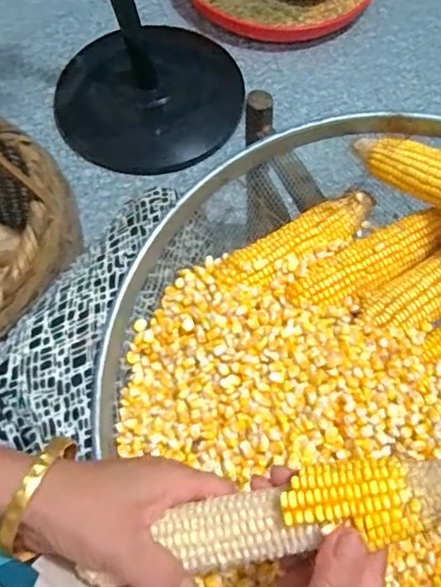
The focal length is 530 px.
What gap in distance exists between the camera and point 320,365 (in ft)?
1.454

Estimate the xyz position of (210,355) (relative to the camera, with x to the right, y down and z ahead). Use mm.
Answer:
(-5, 52, 470)

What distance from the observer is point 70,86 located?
1.140m

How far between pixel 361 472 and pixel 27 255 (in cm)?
43.7

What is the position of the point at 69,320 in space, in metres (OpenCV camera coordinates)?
(-0.121, 0.020, 0.462)

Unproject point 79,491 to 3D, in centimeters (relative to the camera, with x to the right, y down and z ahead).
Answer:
(-7.1, 10.2, 30.1)

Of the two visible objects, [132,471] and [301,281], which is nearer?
[132,471]

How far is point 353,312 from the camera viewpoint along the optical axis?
0.486 m

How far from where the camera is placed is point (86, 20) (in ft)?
3.648

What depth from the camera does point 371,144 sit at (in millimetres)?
510

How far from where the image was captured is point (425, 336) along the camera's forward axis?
1.563ft

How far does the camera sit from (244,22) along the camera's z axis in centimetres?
106.4

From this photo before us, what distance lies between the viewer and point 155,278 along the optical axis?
0.508 metres

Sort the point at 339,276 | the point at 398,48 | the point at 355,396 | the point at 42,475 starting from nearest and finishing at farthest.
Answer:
the point at 42,475, the point at 355,396, the point at 339,276, the point at 398,48

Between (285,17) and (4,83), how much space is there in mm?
573

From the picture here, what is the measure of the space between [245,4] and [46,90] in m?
0.441

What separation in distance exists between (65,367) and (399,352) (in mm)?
275

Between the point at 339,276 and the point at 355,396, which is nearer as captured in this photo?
the point at 355,396

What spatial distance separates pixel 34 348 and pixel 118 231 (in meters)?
0.136

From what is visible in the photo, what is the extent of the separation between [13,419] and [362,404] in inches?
10.30

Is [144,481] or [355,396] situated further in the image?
[355,396]

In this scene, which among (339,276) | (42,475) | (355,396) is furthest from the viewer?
(339,276)

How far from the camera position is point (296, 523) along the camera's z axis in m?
0.288
